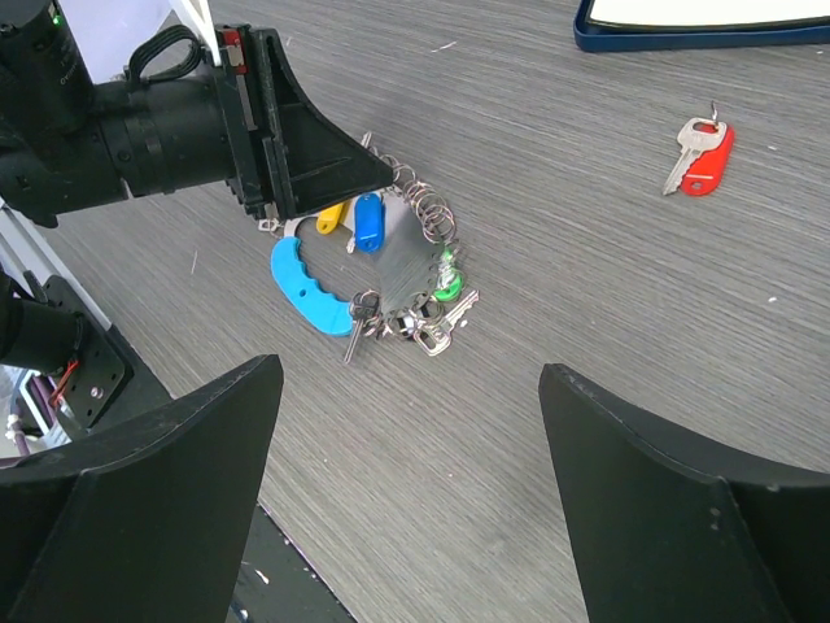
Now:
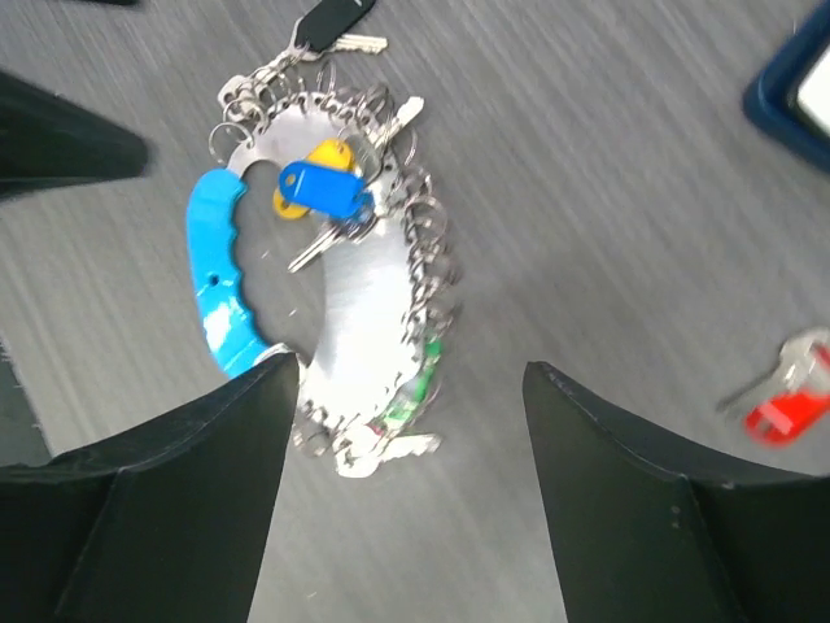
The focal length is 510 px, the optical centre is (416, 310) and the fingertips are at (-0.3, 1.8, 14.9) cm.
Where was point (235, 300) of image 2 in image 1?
[319, 293]
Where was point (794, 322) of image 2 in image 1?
[677, 123]
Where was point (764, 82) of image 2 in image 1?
[575, 25]
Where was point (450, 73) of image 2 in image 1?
[410, 121]
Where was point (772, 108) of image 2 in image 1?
[587, 33]
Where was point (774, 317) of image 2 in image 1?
[664, 127]
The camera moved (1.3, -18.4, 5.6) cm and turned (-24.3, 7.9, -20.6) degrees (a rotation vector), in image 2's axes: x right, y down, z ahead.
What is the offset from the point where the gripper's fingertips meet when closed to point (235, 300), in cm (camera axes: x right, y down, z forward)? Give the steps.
Same point in image 1: (319, 293)
Lens distortion: small
With the camera's turn undone = (319, 293) rotated by (24.3, -7.9, 20.6) degrees = (284, 3)
Disparity in y = 3 - 300 = -297 px
Pixels from centre = 3 - 310 = -307 px
Depth = (focal length * move down - pixels from centre * move ahead) / disparity = (510 * (-18.4) - (-307) * 5.6) / (-297) = (-9384 - (-1719.2)) / (-297) = -7664.8 / (-297) = 25.8 cm
Right of the camera = (x - centre x) * depth / focal length = (235 - 416) * 25.8 / 510 = -9.2 cm
Down from the camera = (y - centre y) * depth / focal length = (300 - 310) * 25.8 / 510 = -0.5 cm
From the fingertips = (right, down, depth) - fingertips = (-9.2, -0.5, 25.8) - (-0.3, 1.8, 14.9) = (-8.9, -2.3, 10.9) cm
Between the fingers? no
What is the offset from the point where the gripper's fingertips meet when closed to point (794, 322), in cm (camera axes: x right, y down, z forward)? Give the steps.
Same point in image 1: (677, 123)
Lens distortion: small
With the camera's turn undone = (677, 123) rotated by (24.3, -7.9, 20.6) degrees = (741, -29)
Disparity in y = -29 - 322 = -351 px
Pixels from centre = -29 - 310 = -339 px
Depth = (focal length * move down - pixels from centre * move ahead) / disparity = (510 * (-18.4) - (-339) * 5.6) / (-351) = (-9384 - (-1898.4)) / (-351) = -7485.6 / (-351) = 21.3 cm
Right of the camera: about 16.0 cm
Down from the camera: about 0.5 cm
From the fingertips = (right, down, depth) - fingertips = (16.0, 0.5, 21.3) - (-0.3, 1.8, 14.9) = (16.3, -1.3, 6.4) cm
Between the fingers? no
